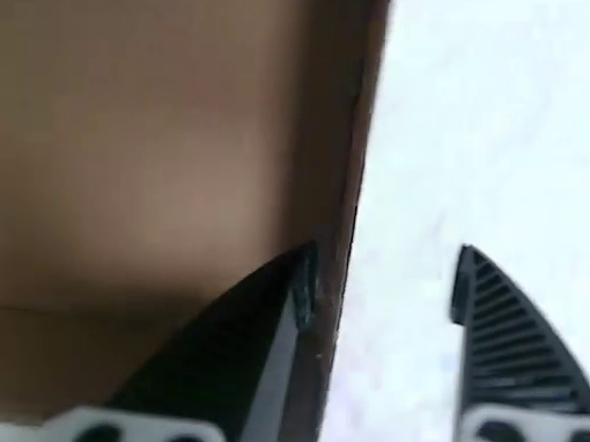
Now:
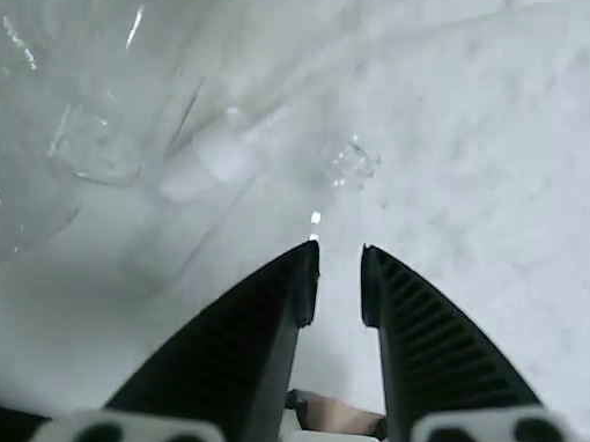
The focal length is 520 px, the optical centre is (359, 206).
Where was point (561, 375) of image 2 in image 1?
out of view
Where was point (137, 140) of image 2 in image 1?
out of view
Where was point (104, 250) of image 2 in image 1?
out of view
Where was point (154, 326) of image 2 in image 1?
out of view
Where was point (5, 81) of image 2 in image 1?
out of view
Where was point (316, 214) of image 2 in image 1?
out of view
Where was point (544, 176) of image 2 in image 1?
out of view
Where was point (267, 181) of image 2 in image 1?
out of view
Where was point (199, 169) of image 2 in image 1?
out of view
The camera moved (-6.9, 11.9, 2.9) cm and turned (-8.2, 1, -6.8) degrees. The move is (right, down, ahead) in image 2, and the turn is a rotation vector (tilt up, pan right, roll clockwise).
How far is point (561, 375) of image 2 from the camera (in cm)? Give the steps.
Match in image 1: out of view, so can't triangulate
Depth by eye ≈ 23.6 cm
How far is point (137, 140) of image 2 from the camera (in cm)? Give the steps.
Match in image 1: out of view, so can't triangulate
Depth by eye ≈ 19.7 cm
